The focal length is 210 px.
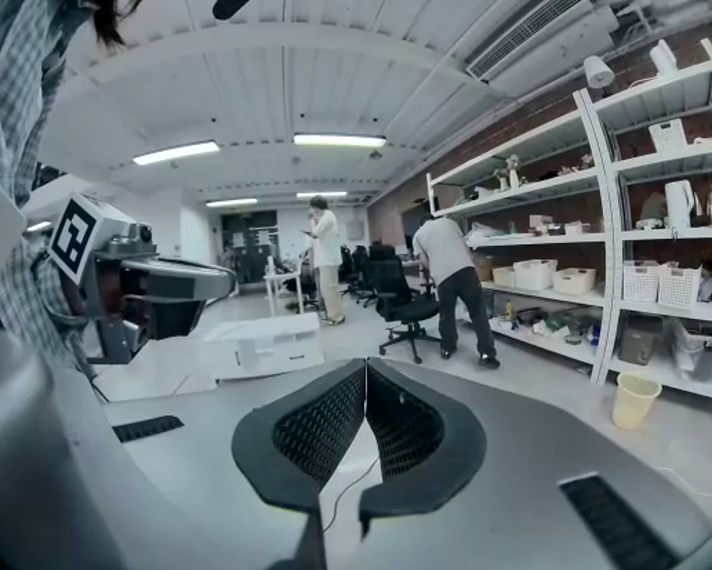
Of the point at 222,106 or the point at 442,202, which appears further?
the point at 442,202

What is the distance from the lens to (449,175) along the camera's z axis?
213.3cm

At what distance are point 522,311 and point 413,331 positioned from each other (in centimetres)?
126.6

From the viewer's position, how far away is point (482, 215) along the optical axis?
245.5cm

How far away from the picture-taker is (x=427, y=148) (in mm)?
3300

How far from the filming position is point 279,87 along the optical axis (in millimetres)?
1634

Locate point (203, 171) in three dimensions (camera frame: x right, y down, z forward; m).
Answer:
(-3.153, -2.217, 3.371)

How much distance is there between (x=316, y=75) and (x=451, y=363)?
311.9 cm

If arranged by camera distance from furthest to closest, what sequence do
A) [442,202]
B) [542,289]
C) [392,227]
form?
[392,227]
[442,202]
[542,289]

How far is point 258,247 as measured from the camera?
18.290 ft

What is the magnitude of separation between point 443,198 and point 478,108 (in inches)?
58.58

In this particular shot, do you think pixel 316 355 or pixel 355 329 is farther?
pixel 355 329

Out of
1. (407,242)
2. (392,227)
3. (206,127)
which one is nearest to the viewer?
(206,127)

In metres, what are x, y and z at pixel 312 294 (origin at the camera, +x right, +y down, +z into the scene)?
(-0.903, 0.208, 4.327)

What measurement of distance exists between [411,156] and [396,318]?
3520 millimetres

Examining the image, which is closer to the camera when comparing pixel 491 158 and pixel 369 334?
pixel 491 158

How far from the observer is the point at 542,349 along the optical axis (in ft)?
4.96

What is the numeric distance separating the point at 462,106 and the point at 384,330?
10.564 feet

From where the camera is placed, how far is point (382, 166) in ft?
13.83

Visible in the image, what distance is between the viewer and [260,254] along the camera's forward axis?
5.61 meters

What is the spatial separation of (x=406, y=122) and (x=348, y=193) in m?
2.93

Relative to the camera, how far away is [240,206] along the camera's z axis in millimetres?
5283

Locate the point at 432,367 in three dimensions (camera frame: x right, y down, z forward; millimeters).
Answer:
(651, 725, 1704)
